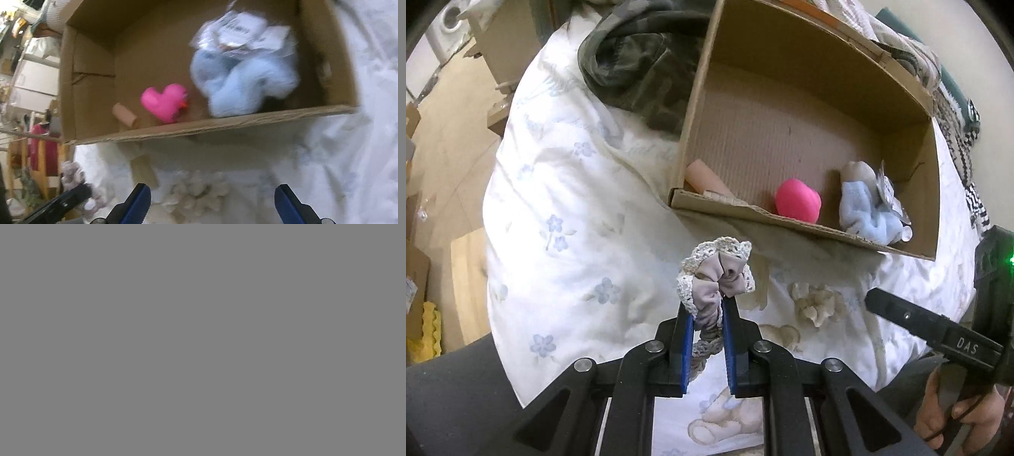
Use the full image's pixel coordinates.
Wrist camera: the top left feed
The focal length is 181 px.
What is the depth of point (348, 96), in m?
0.061
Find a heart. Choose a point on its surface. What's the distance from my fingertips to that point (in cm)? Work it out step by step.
Where the fingertips would meet: pixel (214, 187), depth ~ 12.9 cm
Heart: pixel (164, 102), depth ~ 17.7 cm
Forward = object depth - fingertip depth = 17.7 - 12.9 = 4.8 cm
Right of the fingertips ~ -5.2 cm
Down from the fingertips ~ -7.3 cm
Straight-line distance = sqrt(forward**2 + right**2 + down**2) = sqrt(4.8**2 + (-5.2)**2 + (-7.3)**2) = 10.2 cm
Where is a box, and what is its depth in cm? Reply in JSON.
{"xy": [214, 126], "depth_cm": 8.5}
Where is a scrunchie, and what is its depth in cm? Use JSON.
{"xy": [71, 172], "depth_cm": 15.6}
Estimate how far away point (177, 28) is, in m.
0.197
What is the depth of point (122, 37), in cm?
24.2
